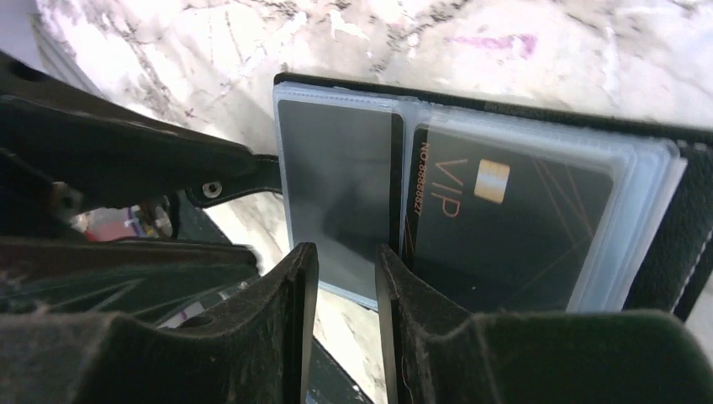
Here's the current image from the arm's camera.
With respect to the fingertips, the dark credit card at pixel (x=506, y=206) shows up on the right side of the frame.
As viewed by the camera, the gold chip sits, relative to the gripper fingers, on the right.
